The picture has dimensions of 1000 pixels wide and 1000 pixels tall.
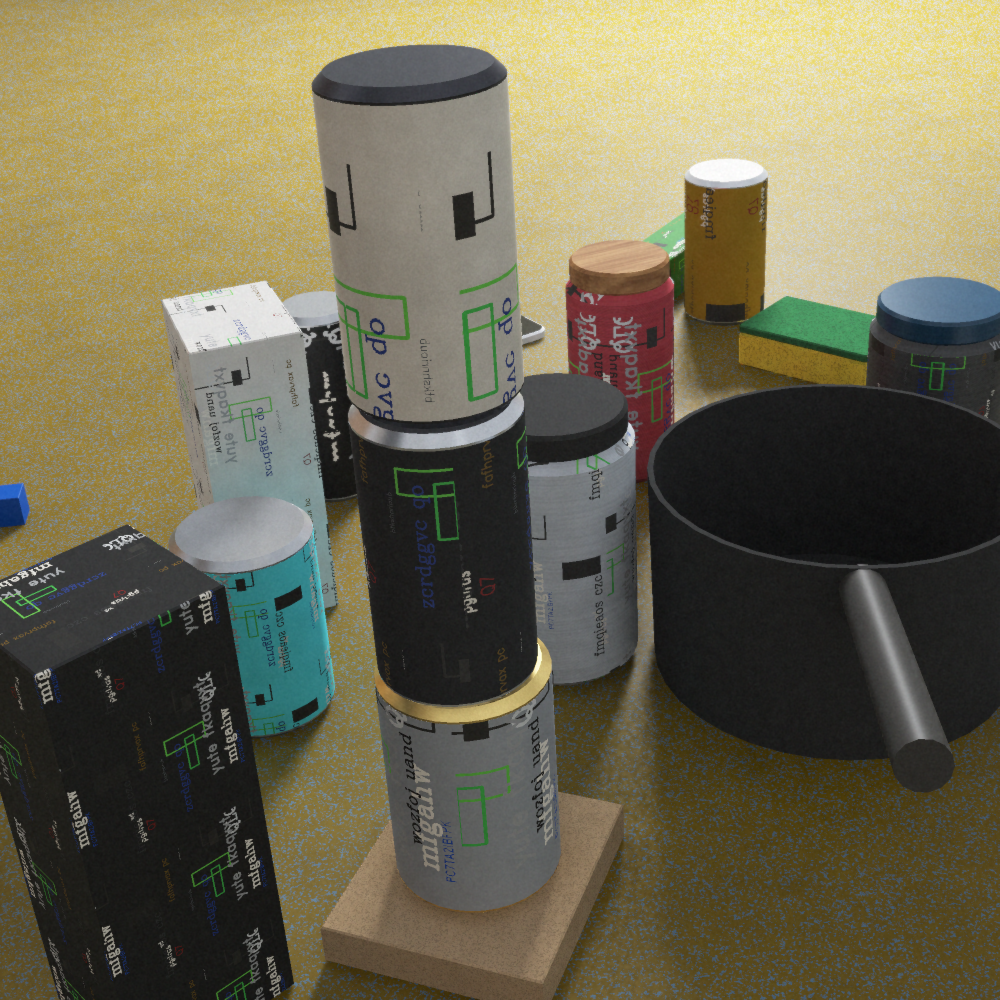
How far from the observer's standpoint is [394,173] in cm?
49.0

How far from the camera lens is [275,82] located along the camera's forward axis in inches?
80.72

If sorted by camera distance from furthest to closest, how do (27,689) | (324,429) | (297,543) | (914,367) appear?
1. (324,429)
2. (914,367)
3. (297,543)
4. (27,689)

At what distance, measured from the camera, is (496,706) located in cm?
59.8

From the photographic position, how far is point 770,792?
737 millimetres

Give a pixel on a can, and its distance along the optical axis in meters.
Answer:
(448, 555), 0.557 meters

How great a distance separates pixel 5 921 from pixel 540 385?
1.217ft

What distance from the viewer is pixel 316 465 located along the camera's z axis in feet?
2.814

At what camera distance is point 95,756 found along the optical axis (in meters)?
0.532

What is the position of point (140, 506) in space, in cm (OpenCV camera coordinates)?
(-24.5, 0.4, 102.8)

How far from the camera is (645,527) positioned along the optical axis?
965mm

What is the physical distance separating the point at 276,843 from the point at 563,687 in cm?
18.3

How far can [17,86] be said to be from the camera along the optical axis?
2116 mm

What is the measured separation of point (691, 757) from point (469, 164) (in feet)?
1.236

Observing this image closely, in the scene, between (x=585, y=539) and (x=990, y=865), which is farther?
(x=585, y=539)

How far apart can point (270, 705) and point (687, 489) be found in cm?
26.4

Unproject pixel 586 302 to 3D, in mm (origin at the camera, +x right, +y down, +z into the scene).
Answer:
(55, -125, 954)

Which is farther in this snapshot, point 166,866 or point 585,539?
point 585,539
